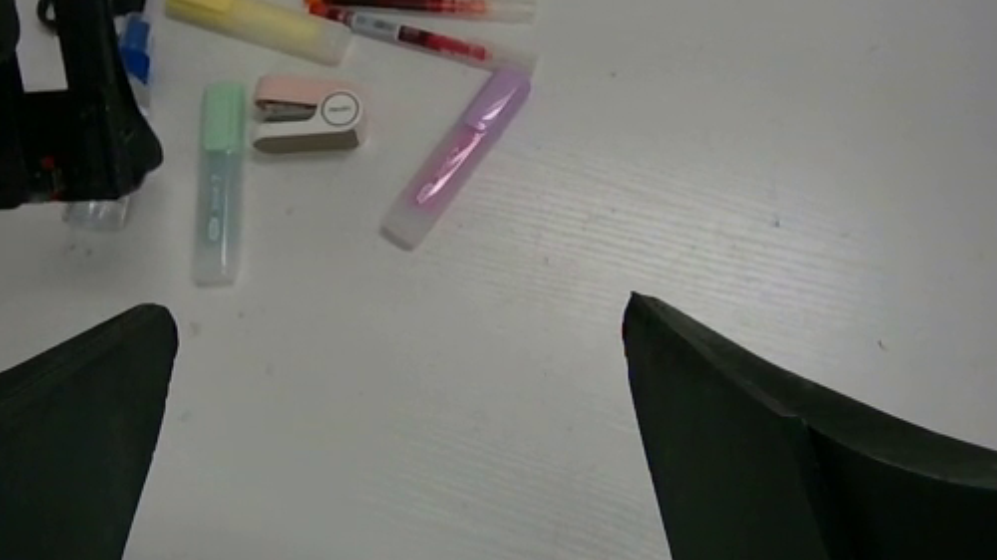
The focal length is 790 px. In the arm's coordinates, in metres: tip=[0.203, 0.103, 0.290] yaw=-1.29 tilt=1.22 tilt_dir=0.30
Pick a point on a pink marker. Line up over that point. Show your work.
Pink marker: at (459, 152)
Where the gripper would land: (445, 434)
Offset right in the picture ~ 0.012 m
Offset up in the picture ~ 0.152 m
Picture right, in the arm's axes = (cos(yaw), sin(yaw)) = (cos(-1.29), sin(-1.29)) = (0.277, -0.961)
Picture up, in the arm's axes = (-sin(yaw), cos(yaw)) = (0.961, 0.277)
Move = offset right * picture right + offset up * picture up = 0.012 * (0.277, -0.961) + 0.152 * (0.961, 0.277) = (0.149, 0.031) m
Goal = tip + move = (0.203, 0.103) + (0.149, 0.031) = (0.352, 0.134) m
Length of the move = sqrt(0.149**2 + 0.031**2) = 0.152 m
Lined up before the move (within 0.02 m)? 0.152 >= 0.02, so no
